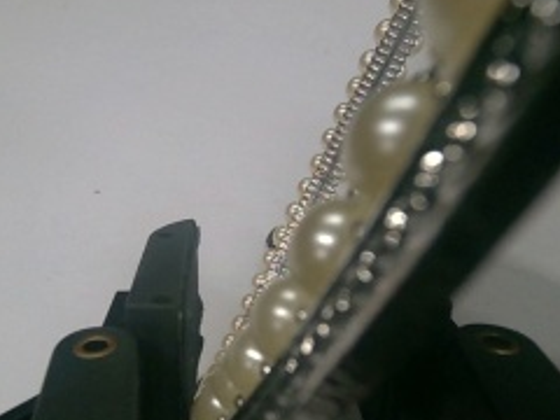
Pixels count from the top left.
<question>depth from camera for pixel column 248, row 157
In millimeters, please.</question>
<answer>220 millimeters.</answer>
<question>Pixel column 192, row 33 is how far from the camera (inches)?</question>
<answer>12 inches.</answer>
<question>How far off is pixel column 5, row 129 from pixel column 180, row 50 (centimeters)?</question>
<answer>11 centimeters.</answer>
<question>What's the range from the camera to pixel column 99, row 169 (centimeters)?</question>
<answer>22 centimeters.</answer>
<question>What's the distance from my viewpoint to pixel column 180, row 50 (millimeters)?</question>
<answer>295 millimeters.</answer>
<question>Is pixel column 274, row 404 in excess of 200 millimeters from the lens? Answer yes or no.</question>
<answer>No.</answer>
